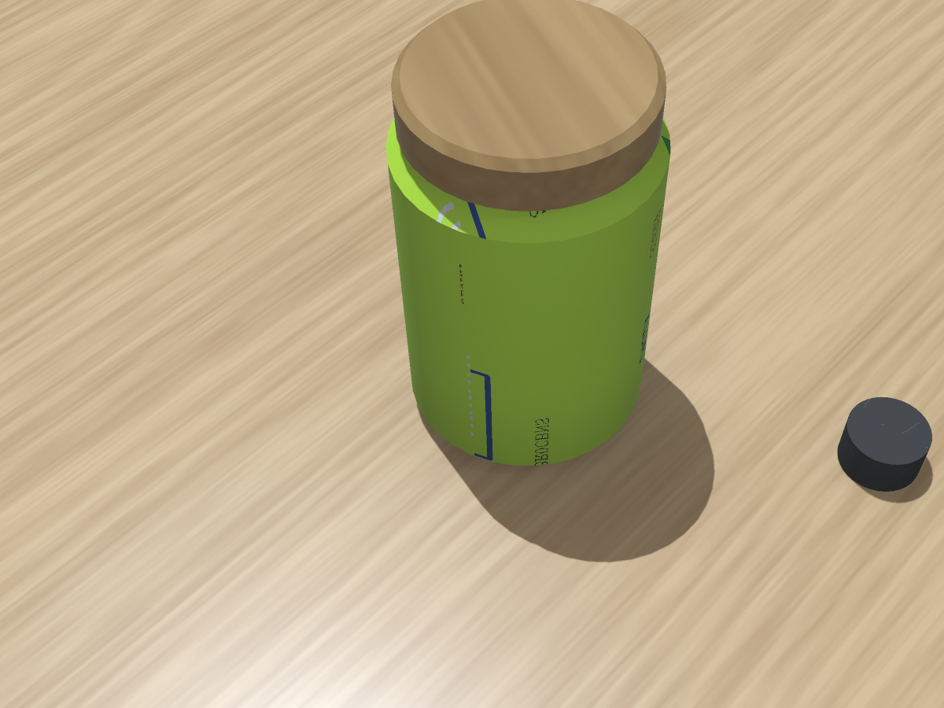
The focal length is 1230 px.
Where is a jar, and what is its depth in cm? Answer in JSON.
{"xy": [528, 223], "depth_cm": 26.5}
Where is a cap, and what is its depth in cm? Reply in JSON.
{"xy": [884, 444], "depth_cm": 32.5}
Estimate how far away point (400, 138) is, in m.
0.272
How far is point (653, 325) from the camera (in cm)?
37.0
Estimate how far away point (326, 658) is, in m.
0.306
